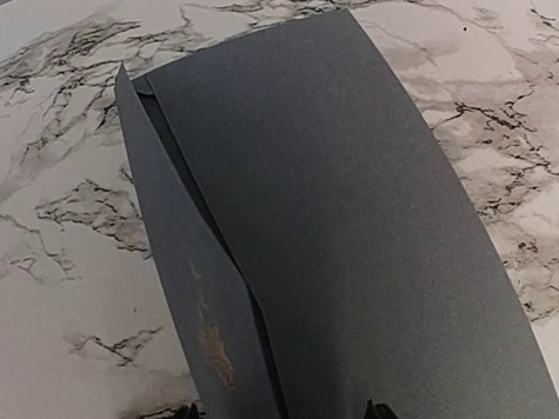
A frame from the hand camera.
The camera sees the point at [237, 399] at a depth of 11.2 cm.
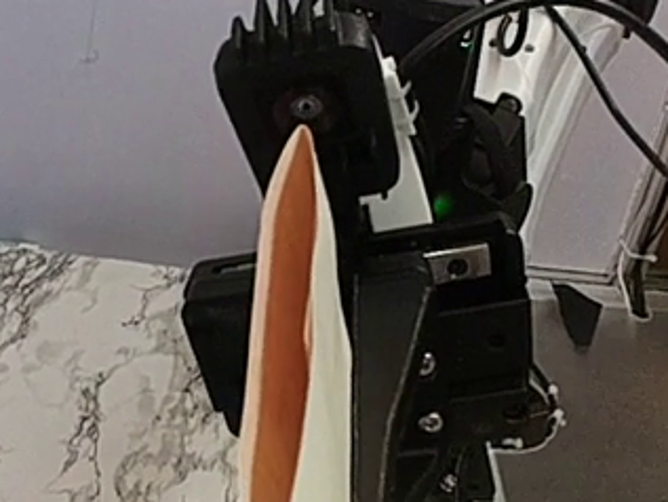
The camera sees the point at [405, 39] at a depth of 24.6 cm.
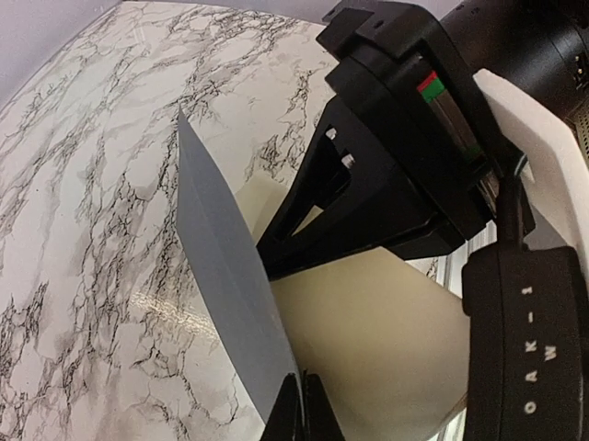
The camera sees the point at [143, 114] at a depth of 35.0 cm.
